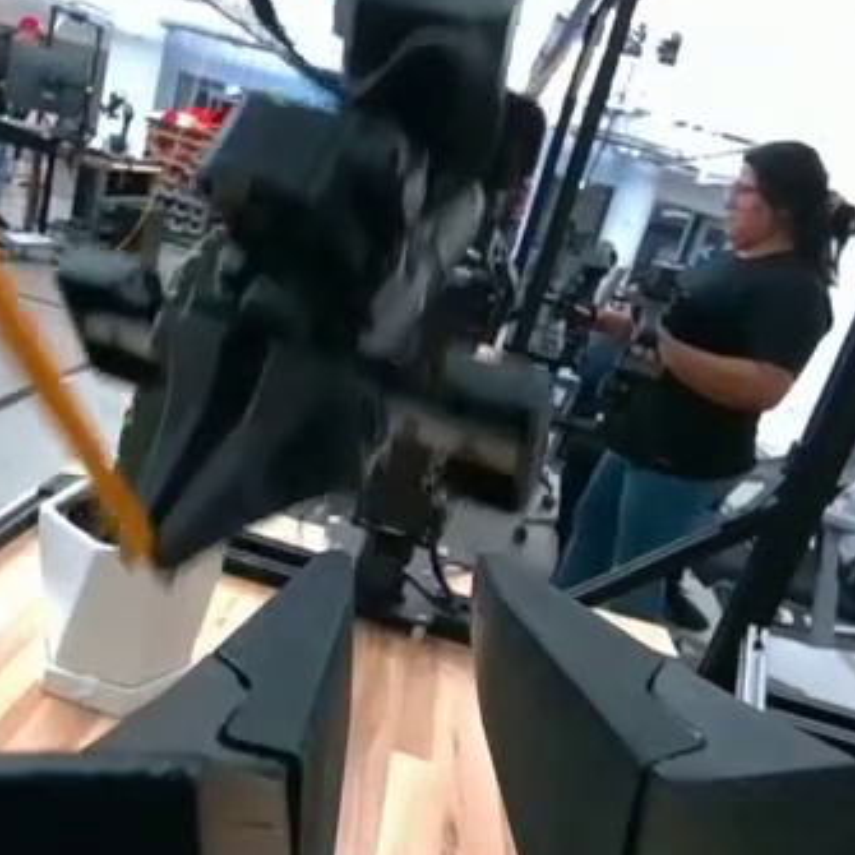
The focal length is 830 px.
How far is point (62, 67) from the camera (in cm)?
536.9
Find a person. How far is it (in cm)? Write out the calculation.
Pixel: (700, 391)
Endpoints: (653, 350), (766, 410)
Size in pixels = √((766 - 653)² + (410 - 350)²) = 128 px
Real size ≈ 28.3 cm
Distance = focal length · real size / size in pixels = 830 · 28.3 / 128 = 183.5 cm
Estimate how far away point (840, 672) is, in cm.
278.0
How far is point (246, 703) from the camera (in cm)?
6.6
